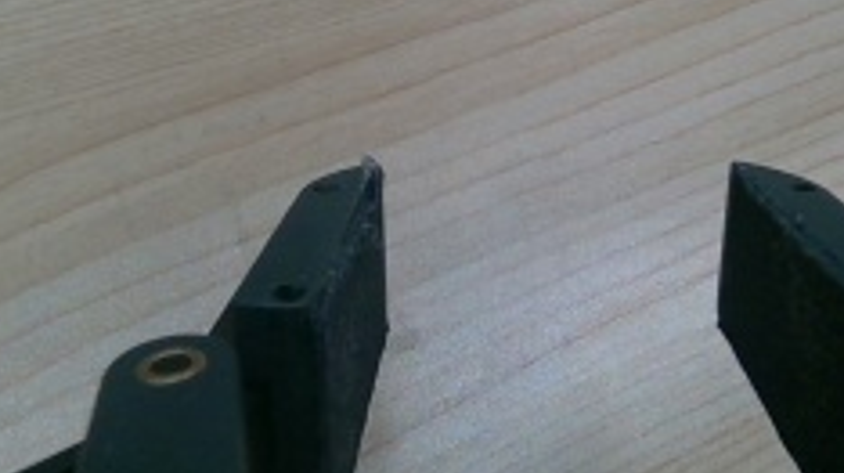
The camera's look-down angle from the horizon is 66 degrees.
